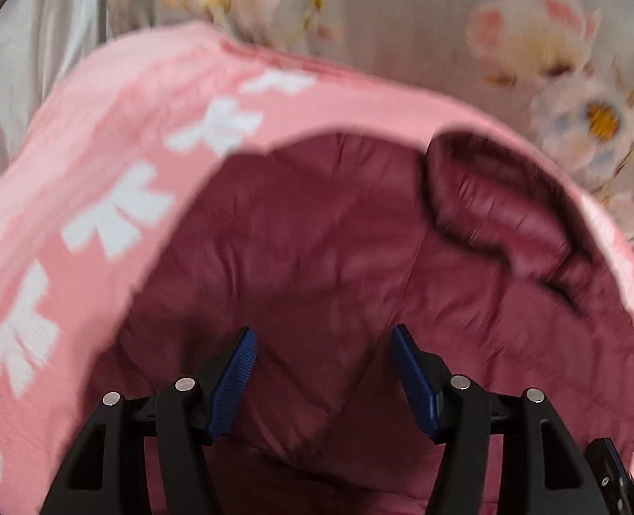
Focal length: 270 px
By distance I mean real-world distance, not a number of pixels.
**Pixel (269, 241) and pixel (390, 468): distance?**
Estimated: 14.5 centimetres.

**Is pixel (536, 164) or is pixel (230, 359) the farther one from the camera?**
pixel (536, 164)

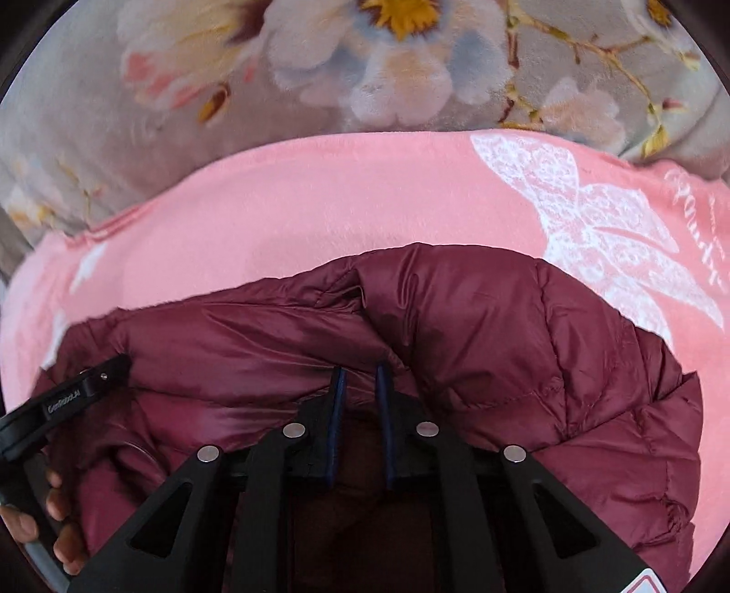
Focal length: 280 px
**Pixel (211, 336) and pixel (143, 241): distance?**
Estimated: 21.5 centimetres.

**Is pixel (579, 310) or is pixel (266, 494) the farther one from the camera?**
pixel (579, 310)

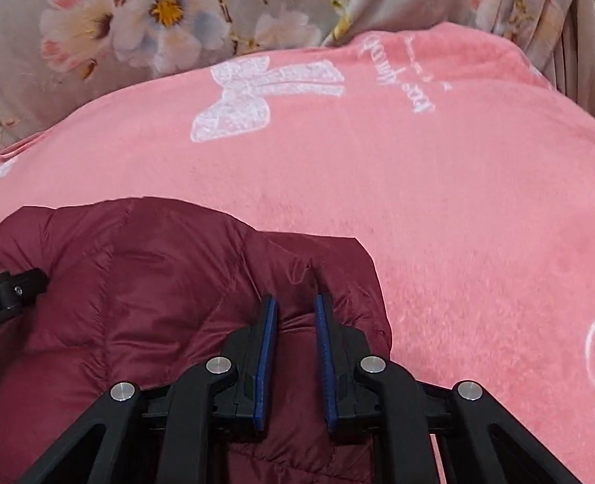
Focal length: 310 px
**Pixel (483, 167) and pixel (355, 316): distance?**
Estimated: 22.7 centimetres.

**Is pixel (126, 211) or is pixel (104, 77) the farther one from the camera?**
pixel (104, 77)

